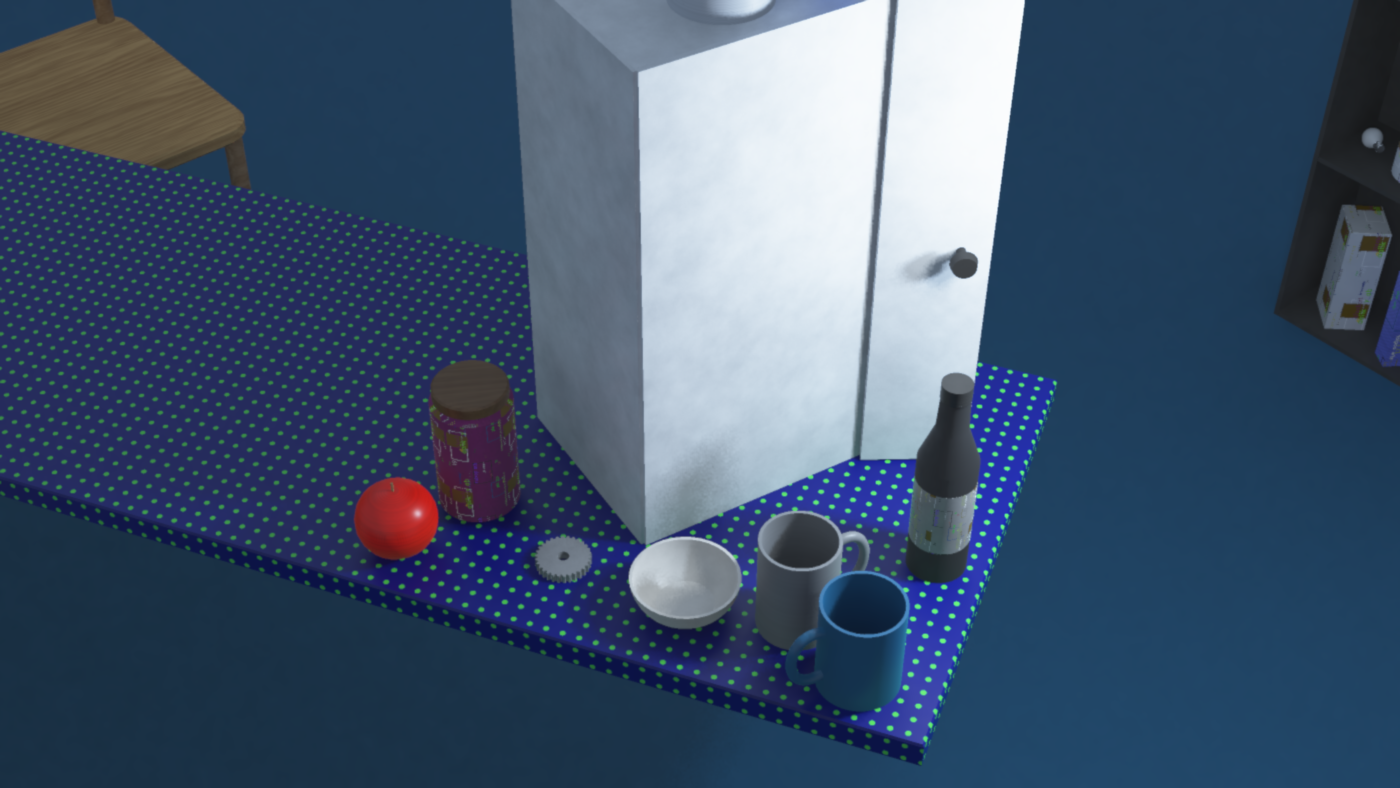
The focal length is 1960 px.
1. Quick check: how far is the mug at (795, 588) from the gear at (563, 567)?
25 centimeters.
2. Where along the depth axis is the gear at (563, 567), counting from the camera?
190 centimeters.
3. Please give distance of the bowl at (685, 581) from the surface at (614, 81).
52 centimeters.
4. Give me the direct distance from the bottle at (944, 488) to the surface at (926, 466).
3 centimeters.
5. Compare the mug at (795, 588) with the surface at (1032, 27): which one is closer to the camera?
The mug at (795, 588).
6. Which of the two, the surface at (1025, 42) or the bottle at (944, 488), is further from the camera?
The surface at (1025, 42).
